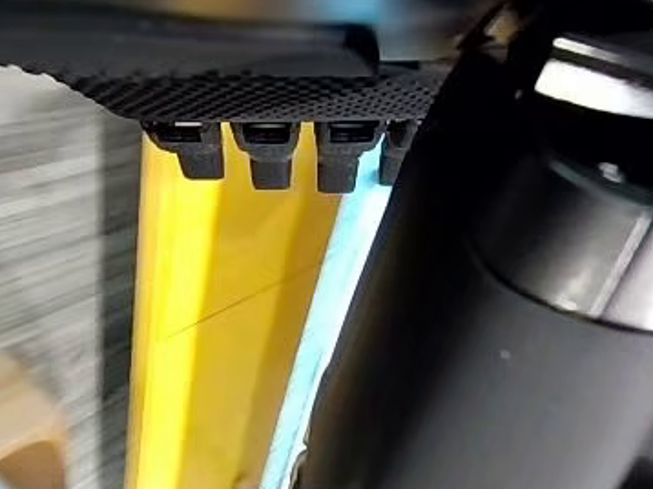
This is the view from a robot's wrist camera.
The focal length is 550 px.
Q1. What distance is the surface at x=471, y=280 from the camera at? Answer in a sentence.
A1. The camera is 61 mm from the surface at x=471, y=280.

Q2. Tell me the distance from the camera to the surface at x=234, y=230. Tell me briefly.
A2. 870 mm.

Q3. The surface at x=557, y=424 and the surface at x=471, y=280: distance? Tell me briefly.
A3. About 19 mm apart.

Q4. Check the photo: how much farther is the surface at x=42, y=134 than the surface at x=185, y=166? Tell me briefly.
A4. By about 626 mm.

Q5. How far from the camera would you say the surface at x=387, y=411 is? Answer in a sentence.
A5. It's 72 mm away.

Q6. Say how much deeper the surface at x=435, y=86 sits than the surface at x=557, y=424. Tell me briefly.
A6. Approximately 25 mm.

